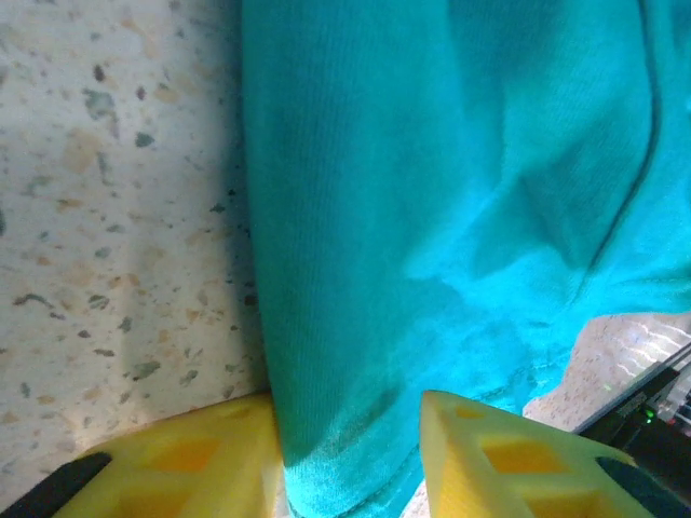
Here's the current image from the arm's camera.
the spot at pixel (x=436, y=393) vs the spot at pixel (x=619, y=192) farther:
The spot at pixel (x=619, y=192).
the spot at pixel (x=614, y=421) distance to camera:
12.3 inches.
distance camera to the spot at pixel (x=321, y=499):
3.8 inches.
camera range to the spot at pixel (x=522, y=308):
4.8 inches.
the spot at pixel (x=495, y=230) depth from viewpoint:
4.1 inches.
the spot at pixel (x=270, y=349) range from camera:
3.1 inches.
the spot at pixel (x=619, y=192) distance from the spot at pixel (x=522, y=308):
1.8 inches.
